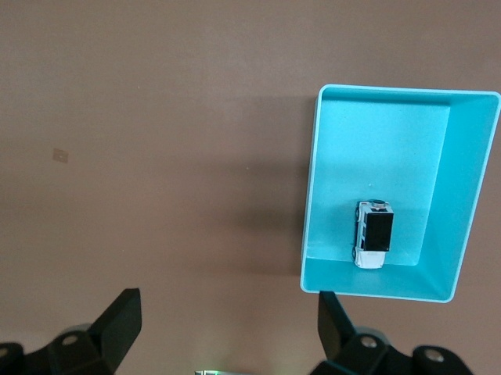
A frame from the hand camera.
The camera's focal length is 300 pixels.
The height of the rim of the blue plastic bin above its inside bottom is 9.7 cm.
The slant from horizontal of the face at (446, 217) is 87 degrees.
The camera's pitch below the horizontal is 76 degrees.
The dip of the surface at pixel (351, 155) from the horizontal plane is 0 degrees.
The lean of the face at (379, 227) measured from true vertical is 89 degrees.
